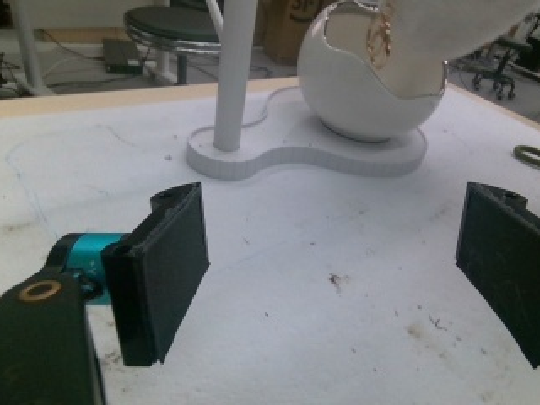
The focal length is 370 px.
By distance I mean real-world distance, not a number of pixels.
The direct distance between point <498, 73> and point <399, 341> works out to 341 cm.
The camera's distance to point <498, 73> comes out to 284 cm.
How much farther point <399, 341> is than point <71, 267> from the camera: 11 cm.
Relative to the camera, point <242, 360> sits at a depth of 17 cm.
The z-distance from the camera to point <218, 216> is 24 cm.
